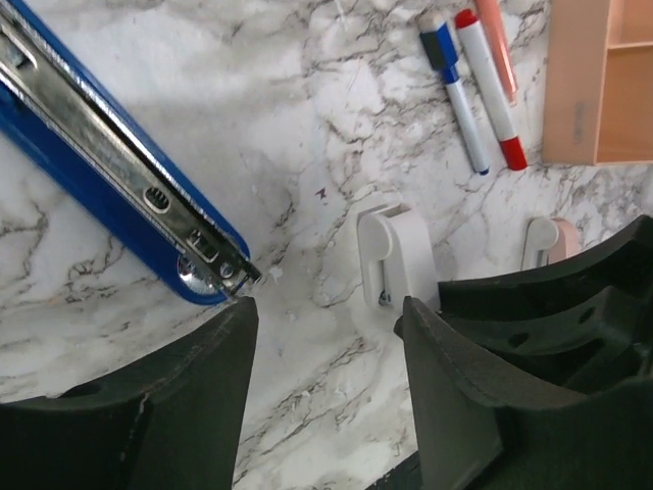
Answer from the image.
What's the extra depth of the spot at pixel (488, 142) beyond the spot at pixel (9, 83)?

7.1 inches

Quick one: depth of the spot at pixel (261, 309)?

8.7 inches

I'd like to know the distance between the spot at pixel (512, 276) and the spot at pixel (488, 142).

5.0 inches

